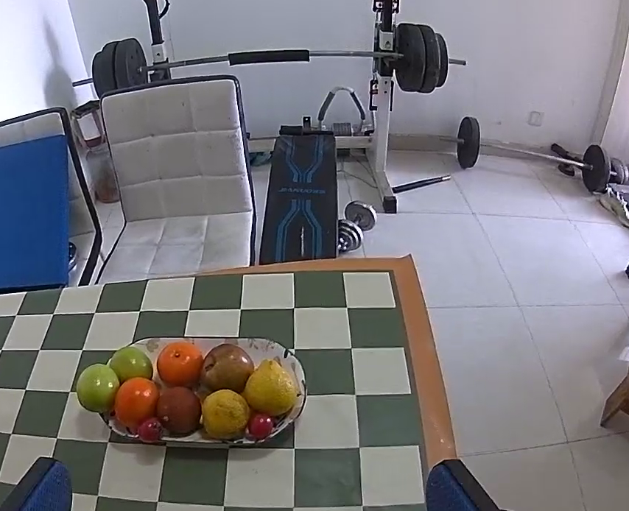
[request] Tell me the distance from the viewpoint to the spot at (314,492).
[reply] approximately 46.9 cm
[request] Which one's nearer, the spot at (76,148) or the spot at (9,478)?
[reply] the spot at (9,478)
[request] Along the viewing direction, how far away is the spot at (274,118)?
[reply] approximately 237.2 cm
[request] What depth does the camera see the spot at (513,331) at?
[reply] approximately 159.8 cm
[request] From the camera, how far is the spot at (357,350)?
[reply] approximately 62.5 cm
